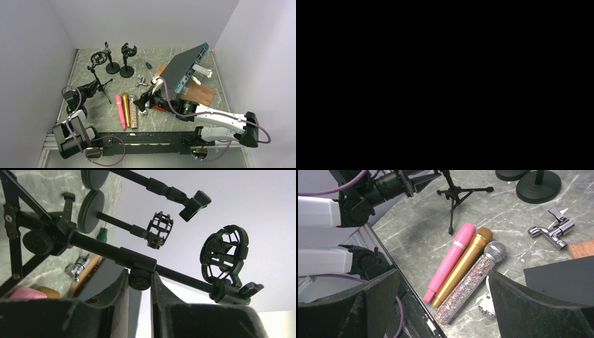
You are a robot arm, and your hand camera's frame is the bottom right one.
Q1. Could you work out how far sideways the hand must move to line up with the glitter microphone at 473,282?
A1. Something like 0.060 meters to the right.

Q2. how far ahead of the gripper tips is the glitter microphone at 473,282 along its axis
A2. Estimated 0.089 meters.

